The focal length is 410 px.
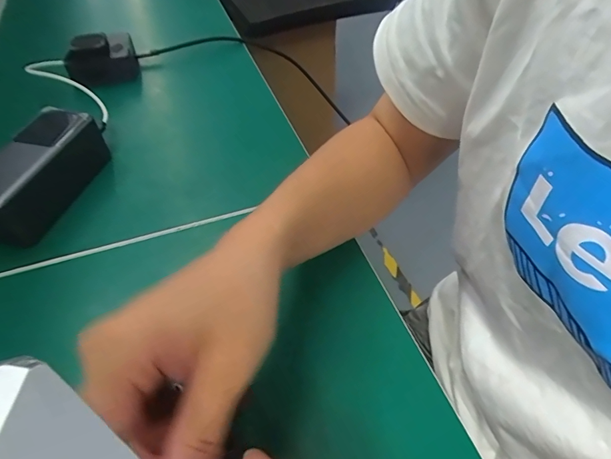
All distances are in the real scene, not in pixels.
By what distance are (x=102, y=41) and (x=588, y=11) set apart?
22.38 inches

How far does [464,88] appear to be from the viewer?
27.2 centimetres

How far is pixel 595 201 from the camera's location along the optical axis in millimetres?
185

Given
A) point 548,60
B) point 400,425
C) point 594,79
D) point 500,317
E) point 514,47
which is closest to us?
point 594,79

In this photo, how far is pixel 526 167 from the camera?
0.221 m

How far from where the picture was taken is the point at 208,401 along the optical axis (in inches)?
6.76

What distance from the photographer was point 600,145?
0.178 m

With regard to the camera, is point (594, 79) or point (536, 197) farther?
point (536, 197)

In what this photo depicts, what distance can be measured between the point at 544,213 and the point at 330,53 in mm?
1176

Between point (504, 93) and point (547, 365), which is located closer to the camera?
point (504, 93)

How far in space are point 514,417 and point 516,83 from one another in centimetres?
22.1

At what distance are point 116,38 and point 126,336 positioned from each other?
1.727 feet

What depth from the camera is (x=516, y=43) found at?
22.7 cm

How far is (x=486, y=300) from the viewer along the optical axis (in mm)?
322

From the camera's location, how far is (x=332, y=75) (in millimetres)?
1342

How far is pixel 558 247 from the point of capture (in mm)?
207

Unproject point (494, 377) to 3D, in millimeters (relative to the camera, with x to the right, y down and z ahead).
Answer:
(145, 113, 318)

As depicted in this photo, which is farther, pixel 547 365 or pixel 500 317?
pixel 500 317

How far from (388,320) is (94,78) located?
1.705 ft

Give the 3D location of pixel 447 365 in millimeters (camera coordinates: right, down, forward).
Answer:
(139, 132, 404)

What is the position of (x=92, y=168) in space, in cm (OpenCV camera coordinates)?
(-20.3, -5.8, 39.6)

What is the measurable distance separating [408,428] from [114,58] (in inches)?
21.20

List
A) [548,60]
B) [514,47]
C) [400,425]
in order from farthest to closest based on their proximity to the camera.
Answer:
[400,425] > [514,47] > [548,60]
